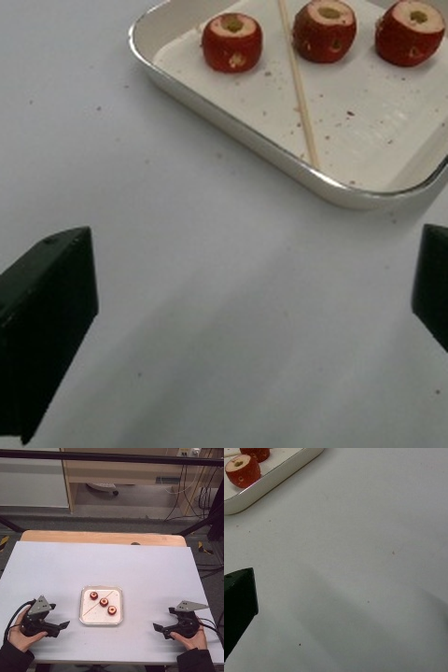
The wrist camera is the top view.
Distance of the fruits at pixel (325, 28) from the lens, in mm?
Somewhere near 185 millimetres.
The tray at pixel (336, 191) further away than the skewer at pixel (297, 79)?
No
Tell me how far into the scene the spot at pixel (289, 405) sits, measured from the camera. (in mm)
Roughly 120 millimetres.
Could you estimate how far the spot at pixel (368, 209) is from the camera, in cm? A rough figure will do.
The depth is 16 centimetres.
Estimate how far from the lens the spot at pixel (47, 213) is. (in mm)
151 millimetres or so.
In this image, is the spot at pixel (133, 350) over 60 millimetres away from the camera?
Yes
